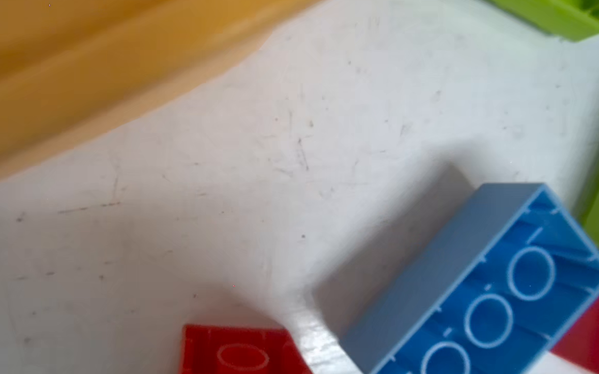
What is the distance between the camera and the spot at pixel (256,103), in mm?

103 mm.

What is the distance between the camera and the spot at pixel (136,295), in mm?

93 mm.

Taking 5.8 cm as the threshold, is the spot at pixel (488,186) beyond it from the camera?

Yes.

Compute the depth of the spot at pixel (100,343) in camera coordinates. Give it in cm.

9.0 cm.

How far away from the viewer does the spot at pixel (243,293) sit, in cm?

10.2 cm.

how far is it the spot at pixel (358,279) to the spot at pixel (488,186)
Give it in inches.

1.8 in.

